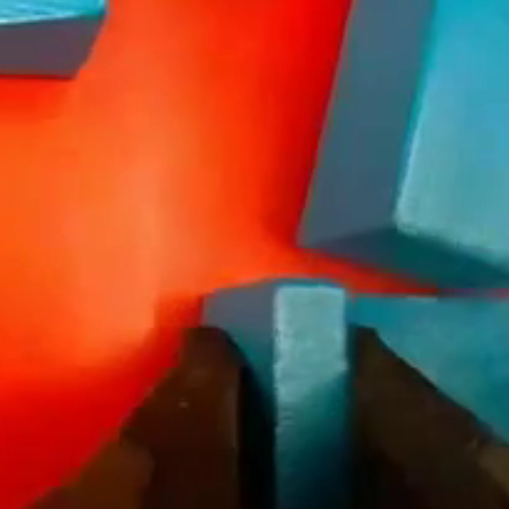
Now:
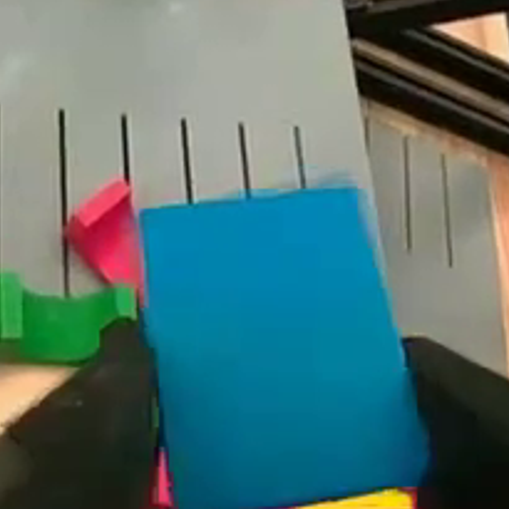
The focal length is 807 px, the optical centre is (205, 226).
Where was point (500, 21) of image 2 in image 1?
out of view
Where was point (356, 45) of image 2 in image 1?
out of view
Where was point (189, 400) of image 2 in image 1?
moved
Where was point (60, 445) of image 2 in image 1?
on the gripper
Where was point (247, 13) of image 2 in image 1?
out of view
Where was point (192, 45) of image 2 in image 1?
out of view
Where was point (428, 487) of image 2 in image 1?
on the gripper
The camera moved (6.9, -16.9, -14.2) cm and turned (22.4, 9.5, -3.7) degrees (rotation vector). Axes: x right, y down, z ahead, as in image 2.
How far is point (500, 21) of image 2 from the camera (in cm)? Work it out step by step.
In image 1: out of view, so can't triangulate
Estimated depth ≈ 66.2 cm
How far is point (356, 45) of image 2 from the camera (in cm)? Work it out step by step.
In image 1: out of view, so can't triangulate
Estimated depth ≈ 55.0 cm
